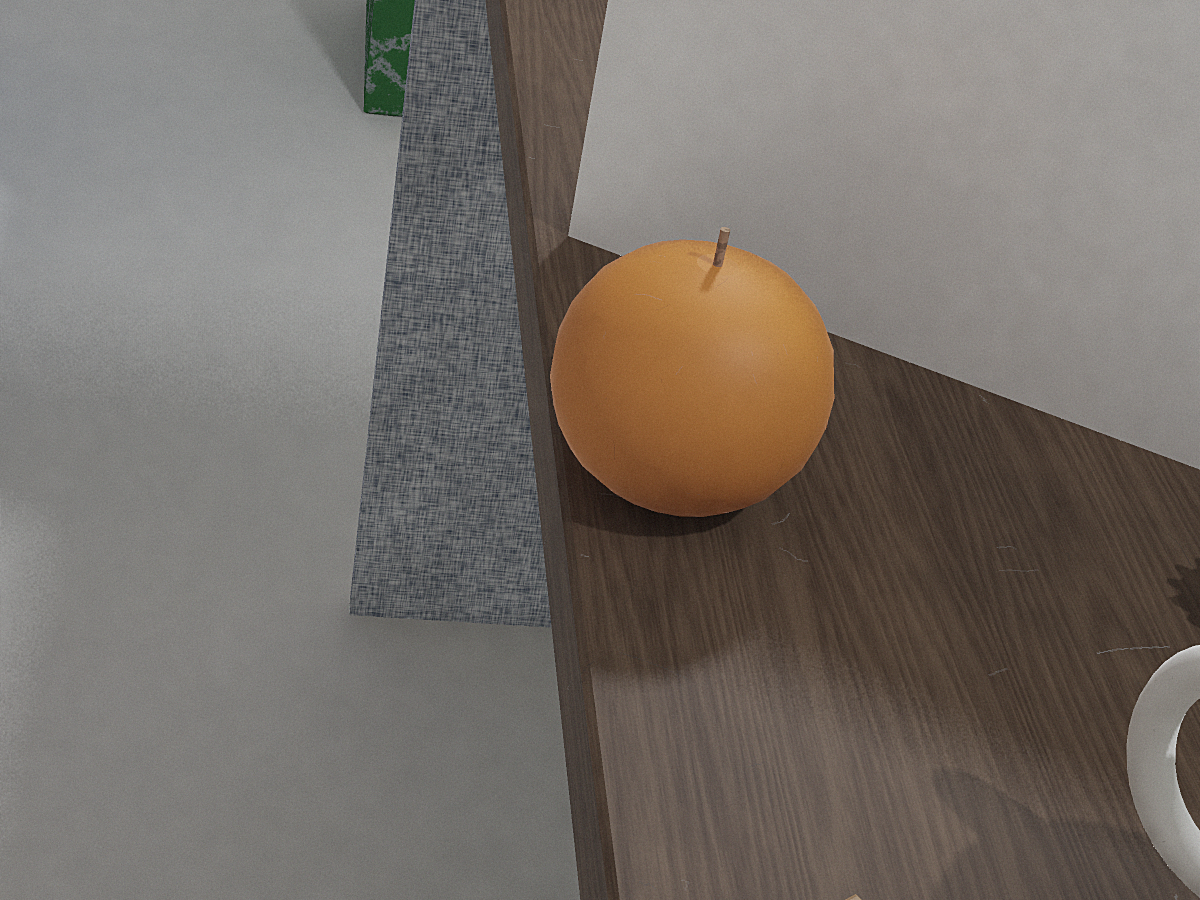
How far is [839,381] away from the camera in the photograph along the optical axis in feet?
1.887

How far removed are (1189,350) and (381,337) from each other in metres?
0.906

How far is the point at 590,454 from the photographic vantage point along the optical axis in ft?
1.583

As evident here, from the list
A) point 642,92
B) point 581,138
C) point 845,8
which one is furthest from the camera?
point 581,138

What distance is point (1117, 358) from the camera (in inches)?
22.09

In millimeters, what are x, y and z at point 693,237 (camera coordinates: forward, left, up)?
(603, -30, 68)

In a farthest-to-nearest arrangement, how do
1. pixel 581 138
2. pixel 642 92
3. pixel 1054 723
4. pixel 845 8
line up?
pixel 581 138 → pixel 642 92 → pixel 845 8 → pixel 1054 723

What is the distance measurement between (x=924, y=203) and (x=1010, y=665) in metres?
0.155

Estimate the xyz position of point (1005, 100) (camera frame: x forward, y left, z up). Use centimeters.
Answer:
(53.8, -11.5, 9.9)

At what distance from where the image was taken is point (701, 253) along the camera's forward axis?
483mm

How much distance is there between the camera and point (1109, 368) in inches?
22.19

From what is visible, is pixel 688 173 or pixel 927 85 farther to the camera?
pixel 688 173

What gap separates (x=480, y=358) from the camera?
4.626 ft

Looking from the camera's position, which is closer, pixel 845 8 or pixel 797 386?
pixel 797 386

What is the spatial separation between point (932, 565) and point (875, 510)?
25 millimetres

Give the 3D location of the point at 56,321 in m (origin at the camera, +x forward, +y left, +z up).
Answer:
(1.824, 0.523, 0.124)

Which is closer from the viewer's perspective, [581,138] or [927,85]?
[927,85]

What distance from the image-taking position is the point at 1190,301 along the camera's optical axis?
0.543 m

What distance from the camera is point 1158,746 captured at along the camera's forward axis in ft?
1.303

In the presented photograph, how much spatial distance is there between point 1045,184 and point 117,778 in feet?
3.258

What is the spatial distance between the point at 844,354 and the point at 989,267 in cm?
5.3

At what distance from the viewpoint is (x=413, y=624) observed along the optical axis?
5.075ft
